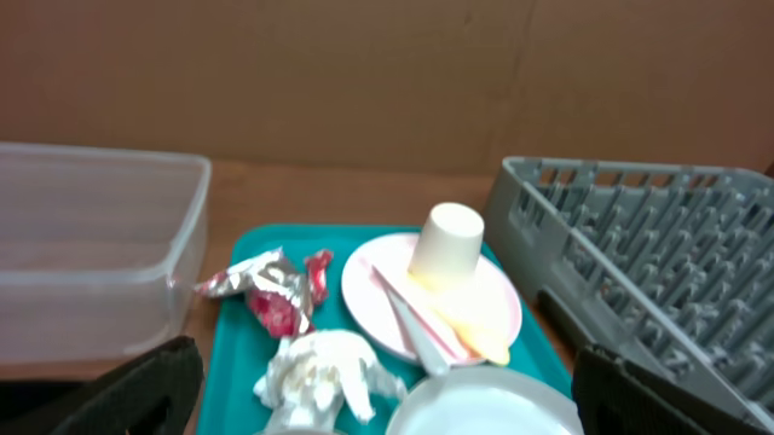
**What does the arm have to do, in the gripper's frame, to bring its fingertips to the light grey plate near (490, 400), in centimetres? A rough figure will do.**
right: 8, down: 21, forward: 15

